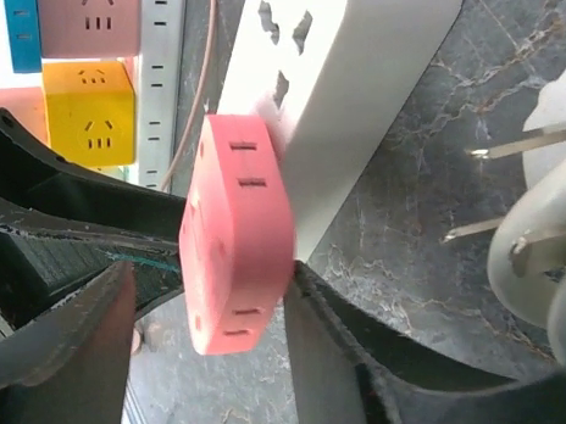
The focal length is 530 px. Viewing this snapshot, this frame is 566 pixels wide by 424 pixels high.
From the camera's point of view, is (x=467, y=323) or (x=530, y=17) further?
(x=467, y=323)

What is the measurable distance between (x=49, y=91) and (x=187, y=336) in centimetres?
20.6

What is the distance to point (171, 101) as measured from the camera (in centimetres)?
35.6

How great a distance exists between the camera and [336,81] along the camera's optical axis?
0.437ft

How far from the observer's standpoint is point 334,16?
0.396 ft

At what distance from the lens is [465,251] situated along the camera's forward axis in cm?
13.3

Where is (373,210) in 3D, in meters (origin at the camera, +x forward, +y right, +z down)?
(0.165, 0.027, -0.001)

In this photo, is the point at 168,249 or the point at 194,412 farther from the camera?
the point at 194,412

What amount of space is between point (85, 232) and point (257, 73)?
91 millimetres

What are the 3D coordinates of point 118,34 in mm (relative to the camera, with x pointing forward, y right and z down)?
(312, -100, -109)

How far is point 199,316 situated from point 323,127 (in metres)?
0.067

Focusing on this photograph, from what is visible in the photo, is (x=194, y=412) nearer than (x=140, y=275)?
No

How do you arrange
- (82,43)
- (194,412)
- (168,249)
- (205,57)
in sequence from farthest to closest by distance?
(194,412)
(82,43)
(205,57)
(168,249)

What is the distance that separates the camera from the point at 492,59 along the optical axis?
0.394 ft

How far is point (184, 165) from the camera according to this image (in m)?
0.359

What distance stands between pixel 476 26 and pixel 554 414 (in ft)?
0.338

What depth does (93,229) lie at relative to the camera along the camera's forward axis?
0.201m

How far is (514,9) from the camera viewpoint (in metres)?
0.114

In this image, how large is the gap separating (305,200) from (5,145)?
0.504 ft

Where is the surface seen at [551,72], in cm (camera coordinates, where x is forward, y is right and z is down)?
(10.8, 5.1, -2.7)

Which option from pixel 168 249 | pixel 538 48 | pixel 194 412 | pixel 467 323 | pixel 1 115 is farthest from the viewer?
pixel 194 412

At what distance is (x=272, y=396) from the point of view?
253mm

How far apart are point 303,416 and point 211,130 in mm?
76
